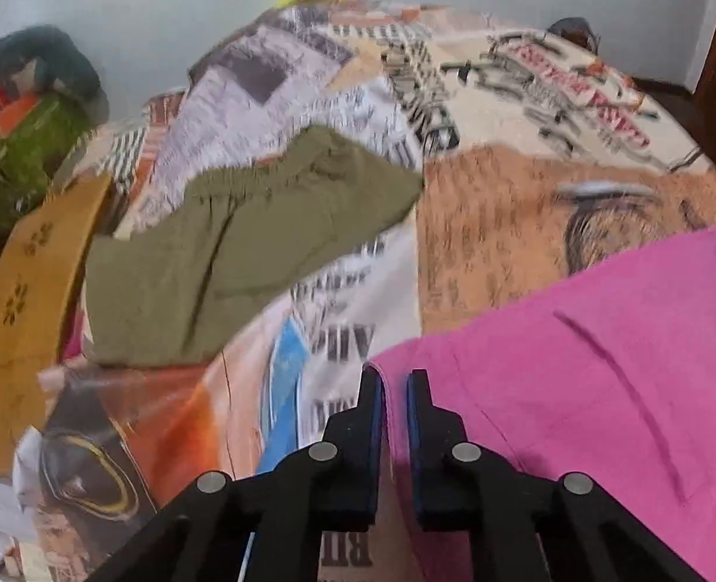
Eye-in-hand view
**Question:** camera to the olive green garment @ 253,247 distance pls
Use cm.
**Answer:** 31.1cm

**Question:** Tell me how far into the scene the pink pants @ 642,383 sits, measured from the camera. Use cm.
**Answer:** 11.3cm

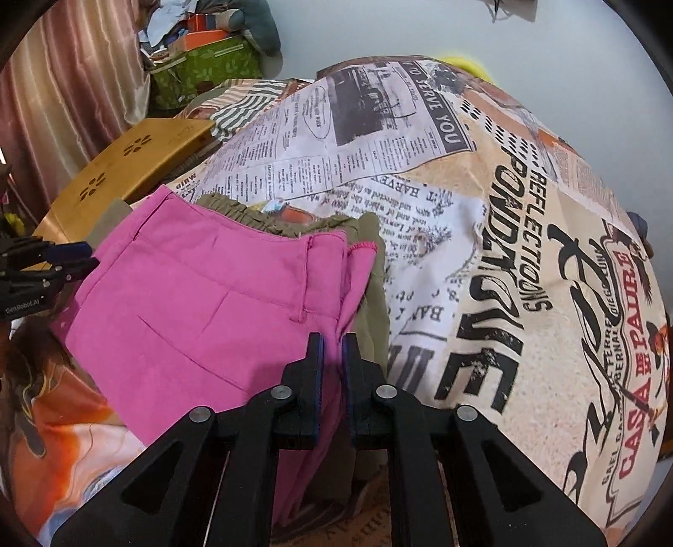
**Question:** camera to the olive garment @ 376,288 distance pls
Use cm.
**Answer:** 16.3cm

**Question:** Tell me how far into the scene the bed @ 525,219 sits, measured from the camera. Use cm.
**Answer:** 20.1cm

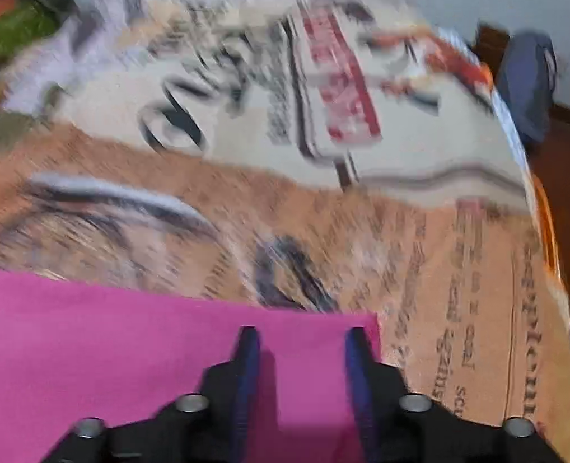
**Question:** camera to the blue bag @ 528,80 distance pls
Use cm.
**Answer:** 91.0cm

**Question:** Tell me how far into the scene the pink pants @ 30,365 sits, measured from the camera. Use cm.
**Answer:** 11.2cm

